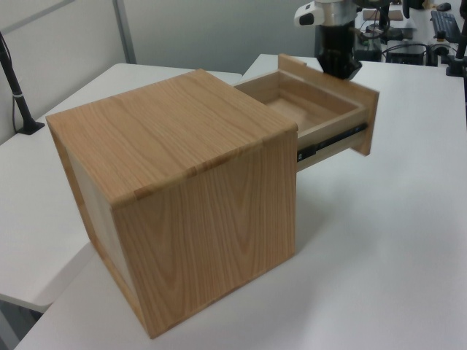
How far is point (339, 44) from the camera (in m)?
0.961
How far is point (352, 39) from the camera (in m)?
0.965
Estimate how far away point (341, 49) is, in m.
0.977
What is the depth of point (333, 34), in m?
0.951
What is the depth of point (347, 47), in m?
0.967
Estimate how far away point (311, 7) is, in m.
0.941
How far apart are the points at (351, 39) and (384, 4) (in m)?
0.155
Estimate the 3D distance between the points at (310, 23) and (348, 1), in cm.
8.8
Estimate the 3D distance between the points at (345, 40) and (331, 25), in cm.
4.4
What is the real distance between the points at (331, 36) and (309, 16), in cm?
6.3
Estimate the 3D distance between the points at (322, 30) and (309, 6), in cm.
5.7
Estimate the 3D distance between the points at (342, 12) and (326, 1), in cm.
4.1
